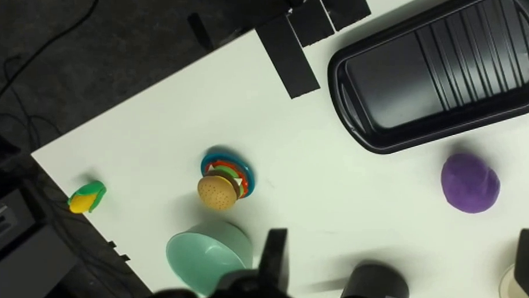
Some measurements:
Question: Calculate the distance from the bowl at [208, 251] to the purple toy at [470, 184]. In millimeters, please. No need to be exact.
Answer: 519 millimeters.

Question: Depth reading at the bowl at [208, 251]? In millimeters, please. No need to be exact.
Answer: 834 millimeters.

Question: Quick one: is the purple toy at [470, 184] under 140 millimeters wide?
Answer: Yes.

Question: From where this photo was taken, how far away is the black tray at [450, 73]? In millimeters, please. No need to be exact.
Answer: 519 millimeters.

